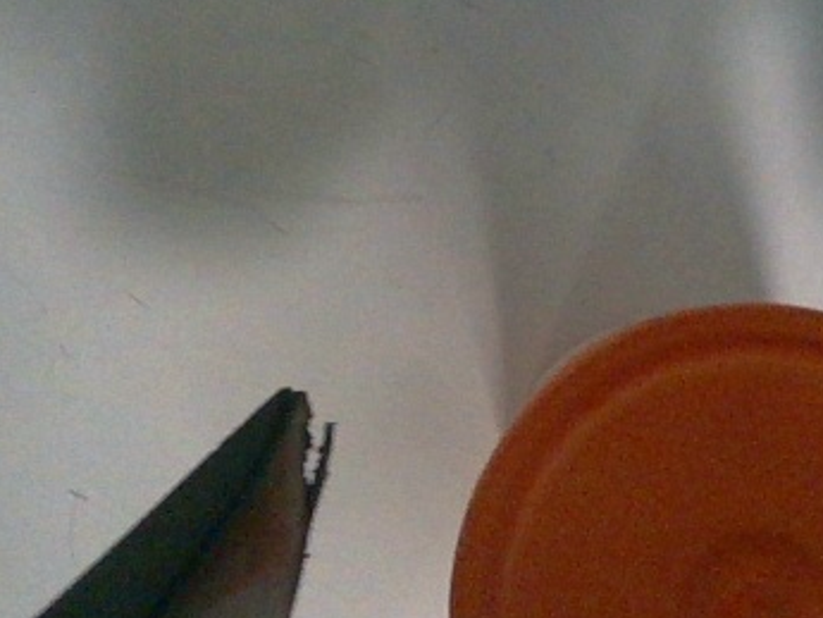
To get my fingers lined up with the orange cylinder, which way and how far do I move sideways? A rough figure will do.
9 mm to the right.
